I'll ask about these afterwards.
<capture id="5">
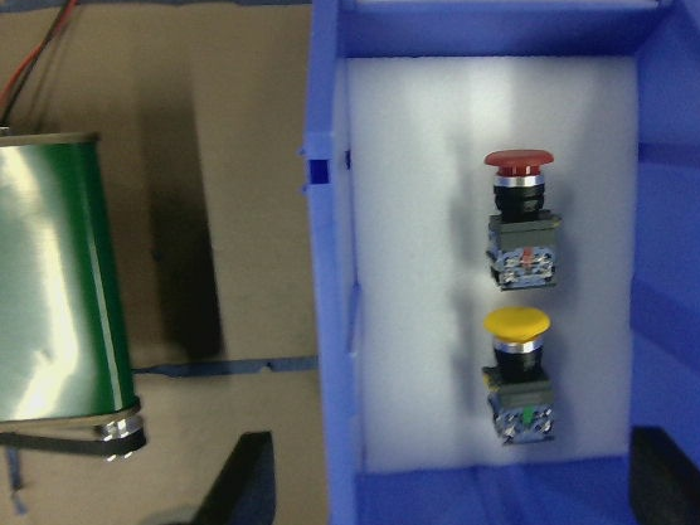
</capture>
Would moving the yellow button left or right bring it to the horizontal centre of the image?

left

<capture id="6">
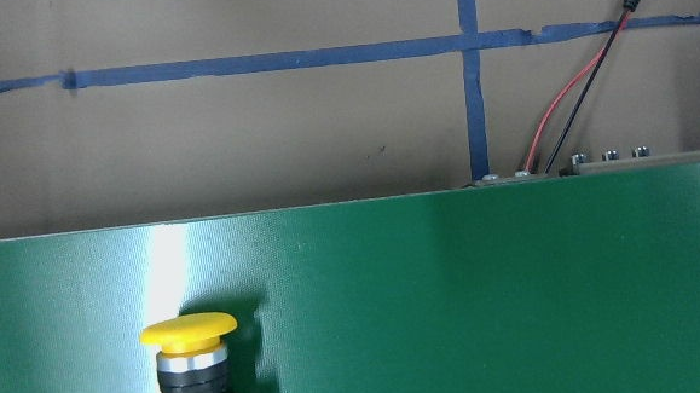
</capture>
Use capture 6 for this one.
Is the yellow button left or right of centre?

left

